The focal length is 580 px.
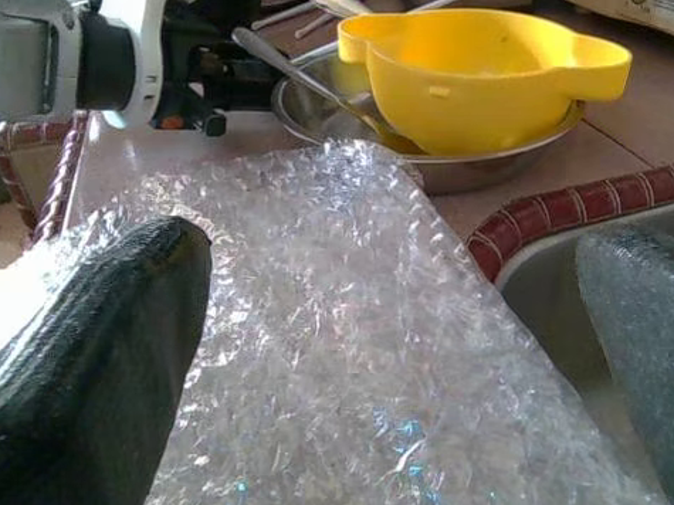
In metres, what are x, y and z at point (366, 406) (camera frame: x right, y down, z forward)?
(0.007, 0.035, 0.133)

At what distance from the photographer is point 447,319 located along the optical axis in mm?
152

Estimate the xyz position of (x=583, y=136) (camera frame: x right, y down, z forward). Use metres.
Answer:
(0.138, -0.065, 0.307)

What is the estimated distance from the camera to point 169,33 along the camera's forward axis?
28.8cm

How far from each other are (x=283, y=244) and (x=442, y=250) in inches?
2.05

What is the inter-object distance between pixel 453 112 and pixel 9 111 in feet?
0.655

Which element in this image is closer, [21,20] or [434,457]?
[434,457]

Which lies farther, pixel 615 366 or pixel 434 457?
pixel 434 457

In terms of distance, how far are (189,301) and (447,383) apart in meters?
0.072

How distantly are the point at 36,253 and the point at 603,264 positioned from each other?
0.681ft

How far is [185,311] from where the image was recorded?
88 millimetres

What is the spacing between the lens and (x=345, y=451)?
0.127 m

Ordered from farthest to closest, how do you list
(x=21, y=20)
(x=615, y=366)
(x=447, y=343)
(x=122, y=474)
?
(x=21, y=20) > (x=447, y=343) > (x=615, y=366) > (x=122, y=474)

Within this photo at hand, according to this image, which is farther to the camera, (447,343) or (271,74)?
(271,74)

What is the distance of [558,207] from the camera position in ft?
0.866

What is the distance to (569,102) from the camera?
261mm

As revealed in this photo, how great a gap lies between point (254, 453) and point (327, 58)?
10.10 inches

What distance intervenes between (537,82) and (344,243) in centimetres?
12.6

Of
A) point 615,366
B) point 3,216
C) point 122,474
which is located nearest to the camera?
point 122,474

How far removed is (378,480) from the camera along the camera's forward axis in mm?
120

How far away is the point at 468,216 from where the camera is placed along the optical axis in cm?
26.2

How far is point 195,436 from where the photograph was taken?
0.467ft

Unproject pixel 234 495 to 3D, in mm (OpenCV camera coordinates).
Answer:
(-22, 53, 128)
